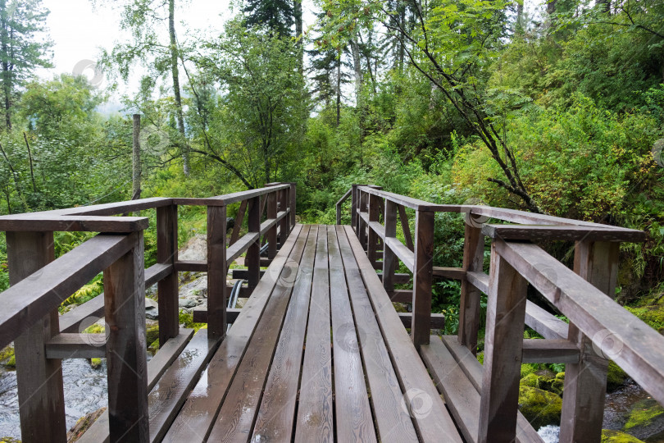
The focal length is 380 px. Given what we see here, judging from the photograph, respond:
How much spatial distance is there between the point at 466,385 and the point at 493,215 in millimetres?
904

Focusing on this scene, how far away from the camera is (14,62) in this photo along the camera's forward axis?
76.7 feet

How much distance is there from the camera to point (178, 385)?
1937mm

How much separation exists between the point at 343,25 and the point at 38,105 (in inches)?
1044

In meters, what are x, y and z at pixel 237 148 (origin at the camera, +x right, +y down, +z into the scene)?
(-3.13, -2.42, 12.70)

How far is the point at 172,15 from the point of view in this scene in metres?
15.1

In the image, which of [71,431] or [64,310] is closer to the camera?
[71,431]

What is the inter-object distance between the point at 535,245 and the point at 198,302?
680 cm

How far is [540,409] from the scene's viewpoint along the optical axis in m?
3.49

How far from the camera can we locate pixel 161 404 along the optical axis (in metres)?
1.76

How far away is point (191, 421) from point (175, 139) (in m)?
12.0

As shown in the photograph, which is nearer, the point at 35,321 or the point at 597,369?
the point at 35,321

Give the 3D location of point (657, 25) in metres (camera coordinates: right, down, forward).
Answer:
(5.74, -3.44, 6.77)

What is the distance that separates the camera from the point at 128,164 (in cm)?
1290

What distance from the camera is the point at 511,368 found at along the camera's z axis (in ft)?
4.01

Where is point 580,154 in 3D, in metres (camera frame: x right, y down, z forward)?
(3.73, -1.00, 5.76)

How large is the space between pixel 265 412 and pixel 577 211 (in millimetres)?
5527

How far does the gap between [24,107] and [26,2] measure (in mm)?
7256

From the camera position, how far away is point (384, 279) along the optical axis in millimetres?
3867

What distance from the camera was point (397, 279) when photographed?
185 inches

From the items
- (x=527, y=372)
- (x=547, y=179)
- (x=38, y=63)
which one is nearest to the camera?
(x=527, y=372)

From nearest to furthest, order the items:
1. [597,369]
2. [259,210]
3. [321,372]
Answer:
[597,369] < [321,372] < [259,210]

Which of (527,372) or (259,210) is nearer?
(259,210)
